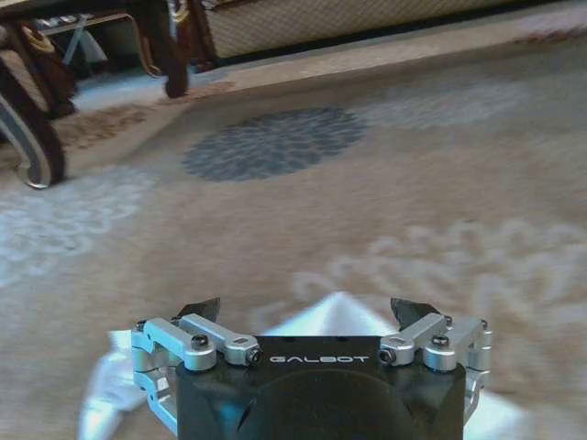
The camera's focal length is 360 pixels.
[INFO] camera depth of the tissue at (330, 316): 303mm
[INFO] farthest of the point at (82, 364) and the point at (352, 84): the point at (352, 84)
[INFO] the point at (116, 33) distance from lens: 2500mm
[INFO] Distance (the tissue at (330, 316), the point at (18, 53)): 1498mm
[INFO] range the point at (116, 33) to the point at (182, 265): 2724mm
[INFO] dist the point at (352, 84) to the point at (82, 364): 877mm
